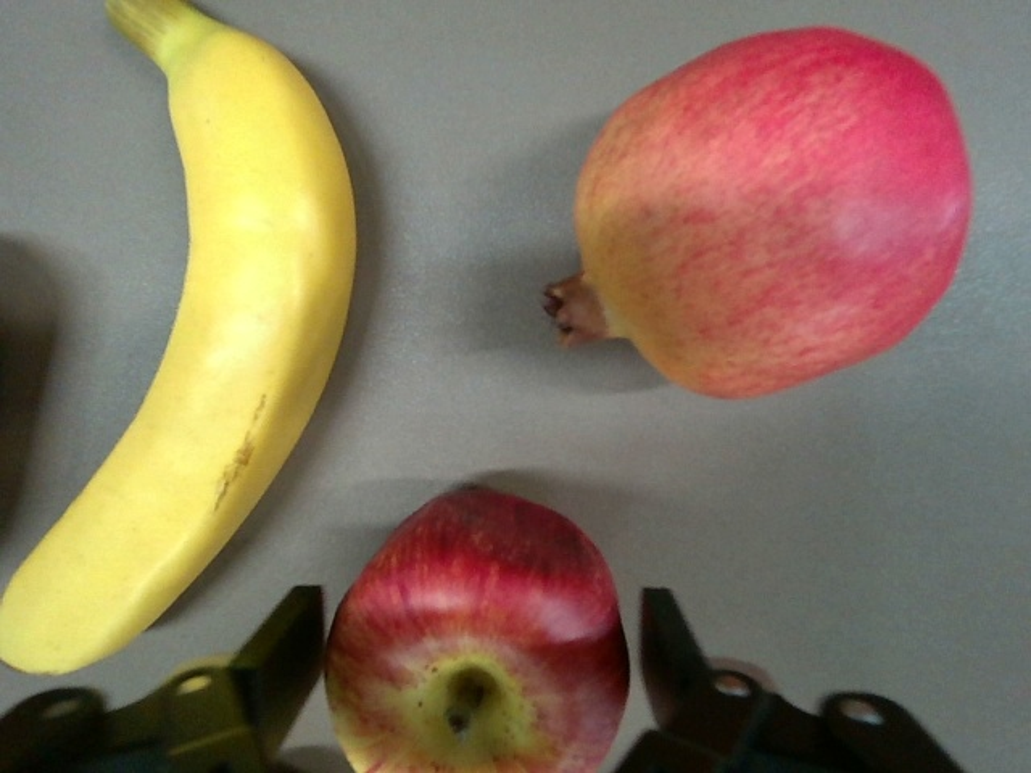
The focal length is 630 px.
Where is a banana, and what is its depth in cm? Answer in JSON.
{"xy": [227, 406], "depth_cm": 14.8}
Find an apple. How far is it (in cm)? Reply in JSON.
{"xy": [477, 643], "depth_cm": 12.3}
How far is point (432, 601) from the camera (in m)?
0.124
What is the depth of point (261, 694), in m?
0.118
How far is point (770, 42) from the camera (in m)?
0.111
